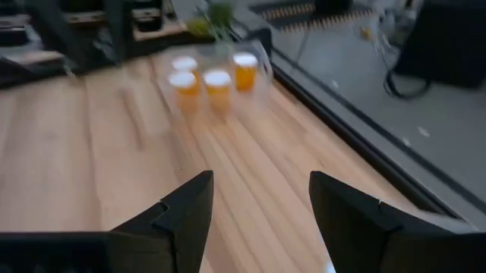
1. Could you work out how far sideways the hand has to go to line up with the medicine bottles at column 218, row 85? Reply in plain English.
5.1 cm to the left.
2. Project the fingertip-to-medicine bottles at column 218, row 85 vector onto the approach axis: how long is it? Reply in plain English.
It's 33.5 cm.
